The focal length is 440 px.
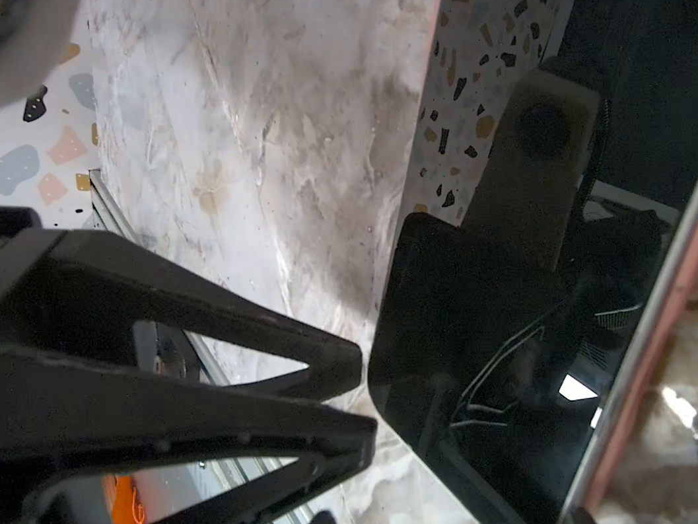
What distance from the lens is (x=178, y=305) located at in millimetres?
126

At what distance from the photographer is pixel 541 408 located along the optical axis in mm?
90

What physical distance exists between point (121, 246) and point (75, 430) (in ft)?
0.190

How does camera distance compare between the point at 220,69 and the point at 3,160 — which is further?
the point at 3,160

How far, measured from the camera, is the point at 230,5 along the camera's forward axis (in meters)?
0.241

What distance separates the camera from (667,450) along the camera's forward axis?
79 mm

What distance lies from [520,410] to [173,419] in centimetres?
7.1

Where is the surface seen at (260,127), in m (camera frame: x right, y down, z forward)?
(-0.038, -0.059, 0.228)

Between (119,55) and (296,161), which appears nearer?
(296,161)

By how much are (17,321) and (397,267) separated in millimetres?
82

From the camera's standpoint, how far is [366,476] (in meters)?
0.181

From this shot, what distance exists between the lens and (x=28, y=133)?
0.631 meters

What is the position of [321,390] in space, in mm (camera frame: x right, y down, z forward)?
(-7, 37, 141)

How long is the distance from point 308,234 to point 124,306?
0.086 metres

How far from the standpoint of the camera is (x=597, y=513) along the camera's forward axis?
0.309ft

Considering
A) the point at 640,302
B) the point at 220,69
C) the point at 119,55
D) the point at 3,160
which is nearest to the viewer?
the point at 640,302

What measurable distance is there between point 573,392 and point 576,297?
0.019m

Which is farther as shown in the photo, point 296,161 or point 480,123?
point 296,161

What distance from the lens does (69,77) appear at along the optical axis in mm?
625

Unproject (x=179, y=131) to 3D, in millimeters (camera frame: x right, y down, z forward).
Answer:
(-107, -81, 335)

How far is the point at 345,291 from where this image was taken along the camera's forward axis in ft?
0.590

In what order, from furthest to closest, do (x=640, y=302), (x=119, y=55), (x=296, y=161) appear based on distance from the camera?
(x=119, y=55)
(x=296, y=161)
(x=640, y=302)
